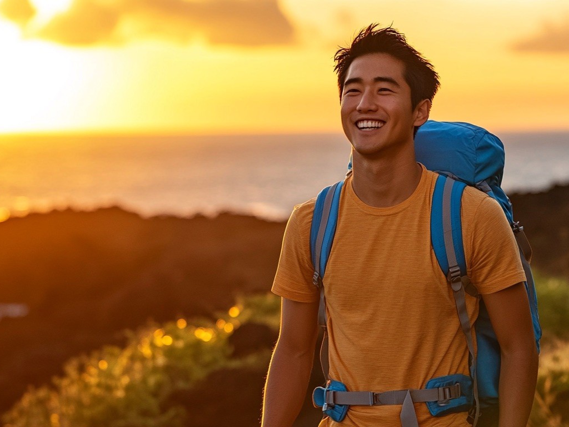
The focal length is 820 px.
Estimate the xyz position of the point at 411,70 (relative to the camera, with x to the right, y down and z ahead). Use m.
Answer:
(0.44, -0.49, 2.82)

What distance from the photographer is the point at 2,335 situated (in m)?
17.2

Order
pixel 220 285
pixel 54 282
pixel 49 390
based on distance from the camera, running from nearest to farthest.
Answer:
pixel 49 390, pixel 220 285, pixel 54 282

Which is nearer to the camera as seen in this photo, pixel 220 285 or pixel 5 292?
pixel 220 285

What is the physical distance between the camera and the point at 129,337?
518 inches

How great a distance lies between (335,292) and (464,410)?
57 centimetres

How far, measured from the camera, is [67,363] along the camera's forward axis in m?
13.4

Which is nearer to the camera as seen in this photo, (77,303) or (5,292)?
(77,303)

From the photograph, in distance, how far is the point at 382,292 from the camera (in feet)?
8.75

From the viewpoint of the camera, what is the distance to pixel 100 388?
877 cm

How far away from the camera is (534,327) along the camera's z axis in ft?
9.06

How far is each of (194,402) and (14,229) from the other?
2533 cm

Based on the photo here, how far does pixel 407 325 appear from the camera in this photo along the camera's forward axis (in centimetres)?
265

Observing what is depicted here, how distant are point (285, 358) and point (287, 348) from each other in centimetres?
4

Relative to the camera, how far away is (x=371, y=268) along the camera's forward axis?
8.81 feet

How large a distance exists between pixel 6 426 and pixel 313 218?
8.56 meters

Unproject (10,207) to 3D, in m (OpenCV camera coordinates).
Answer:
(-20.92, -0.45, 62.93)

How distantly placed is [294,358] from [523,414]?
85 cm

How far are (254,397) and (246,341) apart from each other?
1.04m

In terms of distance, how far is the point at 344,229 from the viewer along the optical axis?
2.78m

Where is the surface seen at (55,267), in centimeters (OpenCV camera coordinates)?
(-704, 165, 2532)

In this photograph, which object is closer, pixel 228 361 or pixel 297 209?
pixel 297 209

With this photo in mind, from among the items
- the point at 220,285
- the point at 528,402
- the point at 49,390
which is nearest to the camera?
the point at 528,402
